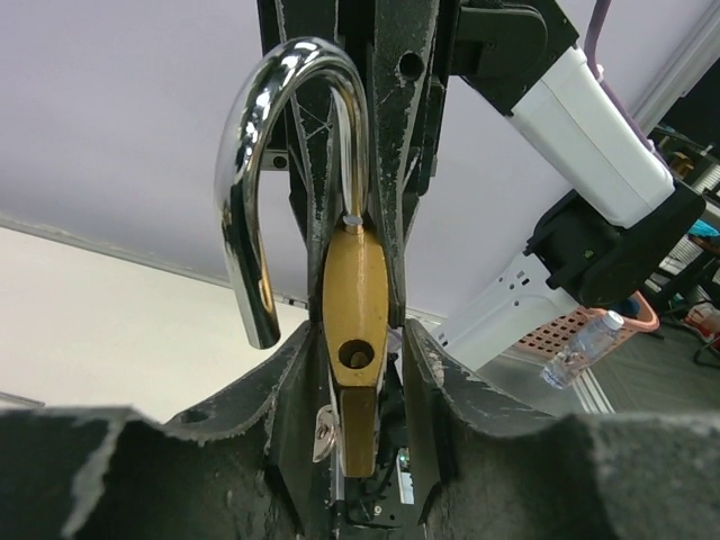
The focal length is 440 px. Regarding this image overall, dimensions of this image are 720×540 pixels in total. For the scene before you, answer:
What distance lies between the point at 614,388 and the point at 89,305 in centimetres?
255.7

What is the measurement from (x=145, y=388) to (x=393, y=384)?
0.293 metres

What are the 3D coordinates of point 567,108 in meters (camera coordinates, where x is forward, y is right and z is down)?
(0.273, 0.126, -0.101)

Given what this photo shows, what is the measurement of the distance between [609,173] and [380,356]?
0.267 metres

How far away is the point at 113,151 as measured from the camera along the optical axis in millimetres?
627

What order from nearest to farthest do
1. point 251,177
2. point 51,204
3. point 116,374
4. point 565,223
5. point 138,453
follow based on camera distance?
1. point 138,453
2. point 251,177
3. point 565,223
4. point 116,374
5. point 51,204

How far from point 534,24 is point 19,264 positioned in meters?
0.659

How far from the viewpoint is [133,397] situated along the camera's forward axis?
1.650 ft

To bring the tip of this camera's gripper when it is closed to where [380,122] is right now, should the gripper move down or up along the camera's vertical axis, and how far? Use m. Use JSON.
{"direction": "up", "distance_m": 0.064}

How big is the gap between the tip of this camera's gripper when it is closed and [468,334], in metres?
0.311

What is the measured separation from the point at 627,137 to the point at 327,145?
254mm

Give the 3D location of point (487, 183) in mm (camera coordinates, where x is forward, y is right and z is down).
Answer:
(693, 191, -135)

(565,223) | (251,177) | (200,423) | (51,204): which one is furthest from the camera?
(51,204)

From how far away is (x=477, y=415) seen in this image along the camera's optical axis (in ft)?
0.232

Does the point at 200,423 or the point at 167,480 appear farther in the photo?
the point at 200,423

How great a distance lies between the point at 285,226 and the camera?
71.7 cm

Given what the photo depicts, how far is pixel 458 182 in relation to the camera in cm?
68.9

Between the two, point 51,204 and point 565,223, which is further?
point 51,204

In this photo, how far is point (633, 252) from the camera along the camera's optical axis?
0.347 metres

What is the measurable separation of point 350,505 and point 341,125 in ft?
1.612

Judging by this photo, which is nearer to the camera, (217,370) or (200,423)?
(200,423)

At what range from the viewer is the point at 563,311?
0.400 meters

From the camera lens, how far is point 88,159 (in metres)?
0.631

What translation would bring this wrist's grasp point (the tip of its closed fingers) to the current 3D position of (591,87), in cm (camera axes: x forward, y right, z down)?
(11.8, 14.0, -13.1)

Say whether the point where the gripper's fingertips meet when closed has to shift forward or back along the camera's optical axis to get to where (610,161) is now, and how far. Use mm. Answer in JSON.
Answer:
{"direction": "forward", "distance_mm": 154}

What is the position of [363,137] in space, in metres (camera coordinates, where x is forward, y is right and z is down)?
(0.131, -0.001, -0.039)

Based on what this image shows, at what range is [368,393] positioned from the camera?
0.128 meters
